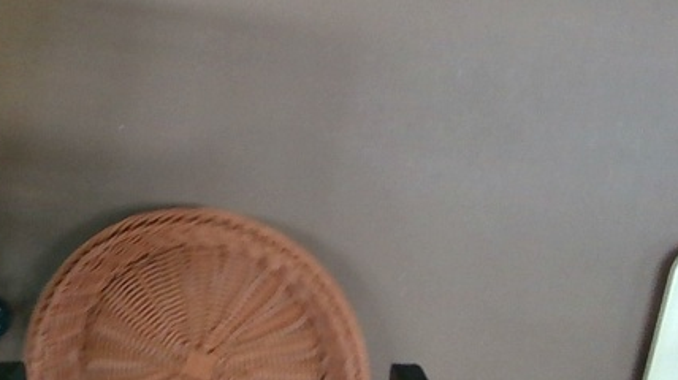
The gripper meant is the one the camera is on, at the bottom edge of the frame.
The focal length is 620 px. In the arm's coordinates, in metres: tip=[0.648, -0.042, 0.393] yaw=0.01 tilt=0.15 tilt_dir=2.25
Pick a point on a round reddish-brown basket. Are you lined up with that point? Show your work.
Round reddish-brown basket: pixel (197, 361)
Where the gripper would land: (284, 209)
Offset right in the image ≈ -0.079 m
Offset up in the image ≈ -0.135 m
Image right, in the arm's axes = (cos(yaw), sin(yaw)) = (cos(0.01), sin(0.01)) = (1.000, 0.010)
Image up, in the arm's axes = (-sin(yaw), cos(yaw)) = (-0.010, 1.000)
Move = offset right × image right + offset up × image up = -0.079 × (1.000, 0.010) + (-0.135) × (-0.010, 1.000) = (-0.078, -0.136) m
New position = tip + move = (0.648, -0.042) + (-0.078, -0.136) = (0.570, -0.178) m
Length of the move = √((-0.078)² + (-0.136)²) = 0.157 m
Lined up (within 0.02 m)? 0.157 ≥ 0.02, so no
